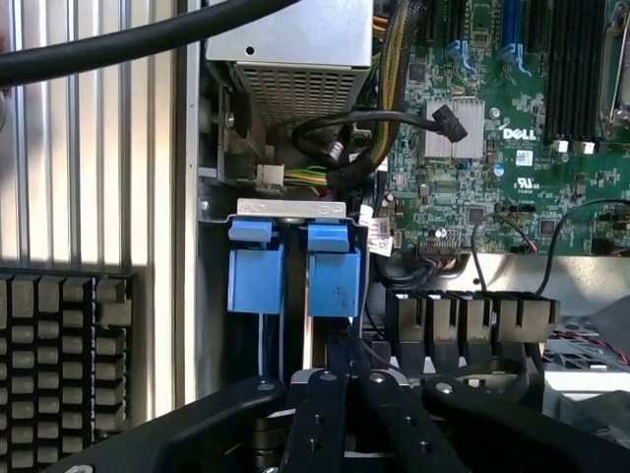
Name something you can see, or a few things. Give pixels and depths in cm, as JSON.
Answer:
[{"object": "disk", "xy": [333, 271], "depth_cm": 16.0}]

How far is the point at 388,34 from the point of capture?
207 mm

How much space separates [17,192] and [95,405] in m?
0.180

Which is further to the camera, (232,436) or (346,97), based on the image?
(346,97)

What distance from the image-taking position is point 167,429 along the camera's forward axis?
84mm

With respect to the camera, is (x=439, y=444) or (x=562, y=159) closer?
(x=439, y=444)

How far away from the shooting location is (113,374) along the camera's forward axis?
0.930ft

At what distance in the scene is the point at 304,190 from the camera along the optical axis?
232mm

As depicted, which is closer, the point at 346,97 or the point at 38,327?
the point at 346,97

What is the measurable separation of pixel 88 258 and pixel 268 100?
8.67 inches

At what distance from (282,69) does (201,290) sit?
3.62 inches

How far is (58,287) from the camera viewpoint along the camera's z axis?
280 mm

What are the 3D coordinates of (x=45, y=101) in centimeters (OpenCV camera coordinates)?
(-21.2, -11.0, 30.3)

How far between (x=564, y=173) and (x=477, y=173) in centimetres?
7.0

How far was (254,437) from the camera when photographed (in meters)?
0.100

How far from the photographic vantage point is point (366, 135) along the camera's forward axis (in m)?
0.286

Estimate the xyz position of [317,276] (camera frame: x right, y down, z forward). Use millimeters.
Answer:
(1, 15, 160)

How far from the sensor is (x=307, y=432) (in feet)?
0.266
